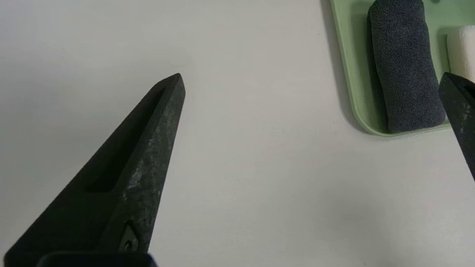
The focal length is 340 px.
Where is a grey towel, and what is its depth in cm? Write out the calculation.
Location: (398, 28)
Edges: (376, 67), (430, 57)
Size in the image = sqrt((430 - 376)^2 + (67 - 57)^2) = 55 px
True size ≈ 4.9 cm
Depth = focal length * true size / size in the image = 340 * 4.9 / 55 = 30.3 cm
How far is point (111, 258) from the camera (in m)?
0.057
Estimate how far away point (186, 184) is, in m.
0.288
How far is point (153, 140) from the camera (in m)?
0.089
